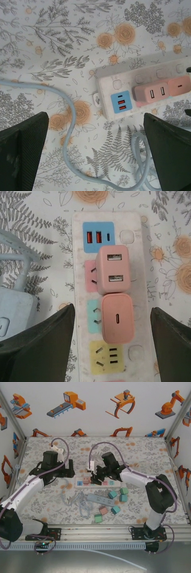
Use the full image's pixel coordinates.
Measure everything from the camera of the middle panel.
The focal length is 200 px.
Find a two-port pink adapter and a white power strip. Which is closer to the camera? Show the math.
Two-port pink adapter: at (113, 271), depth: about 16.8 cm
White power strip: at (137, 266), depth: about 22.0 cm
Compare the depths: 16.8 < 22.0
Closer: two-port pink adapter
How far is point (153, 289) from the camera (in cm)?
25.1
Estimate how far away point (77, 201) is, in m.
0.248
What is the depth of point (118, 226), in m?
0.221
